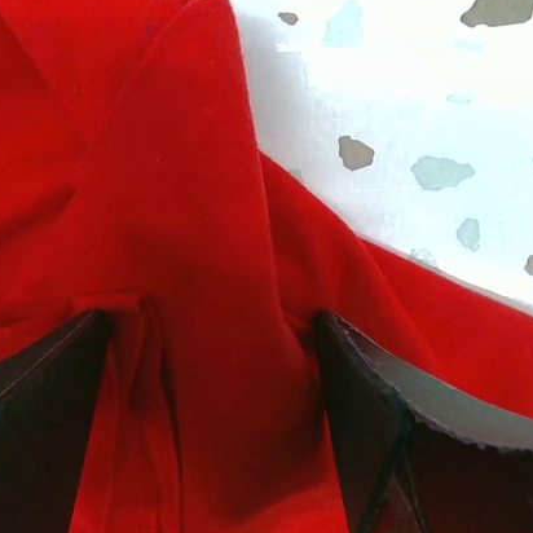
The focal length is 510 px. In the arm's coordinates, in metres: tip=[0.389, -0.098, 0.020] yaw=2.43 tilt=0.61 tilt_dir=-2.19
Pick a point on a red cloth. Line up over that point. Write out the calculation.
Red cloth: at (38, 157)
Where the gripper would land: (209, 321)
Error right in the picture ≈ -0.050 m
Error up in the picture ≈ 0.047 m
Picture right, in the arm's axes = (cos(yaw), sin(yaw)) = (cos(2.43), sin(2.43)) = (-0.757, 0.653)
Picture up, in the arm's axes = (-sin(yaw), cos(yaw)) = (-0.653, -0.757)
Move = error right × picture right + error up × picture up = -0.050 × (-0.757, 0.653) + 0.047 × (-0.653, -0.757) = (0.007, -0.068) m
New position = tip + move = (0.389, -0.098) + (0.007, -0.068) = (0.396, -0.166) m
Length of the move = √(0.007² + (-0.068)²) = 0.068 m
Lined up to begin with (within 0.02 m)? 0.068 ≥ 0.02, so no
